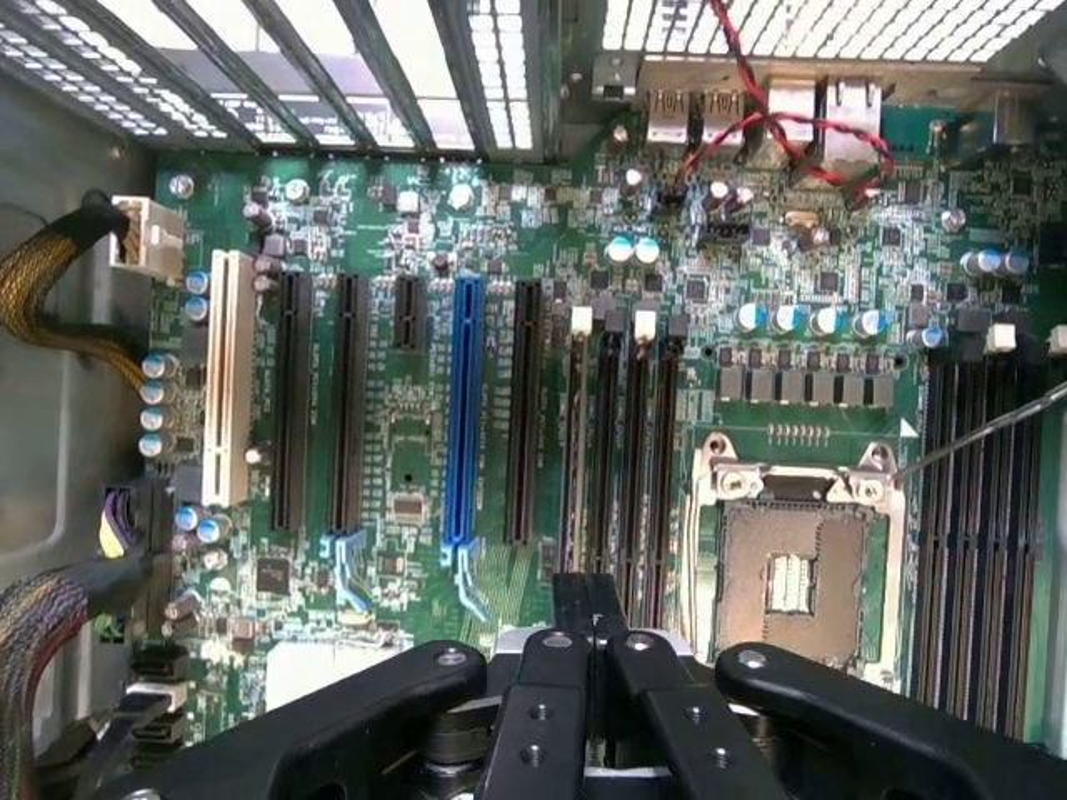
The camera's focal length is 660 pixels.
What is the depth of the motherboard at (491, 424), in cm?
22.8
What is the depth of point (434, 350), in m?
0.231
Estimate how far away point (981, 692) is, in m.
0.225
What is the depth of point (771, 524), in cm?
22.7
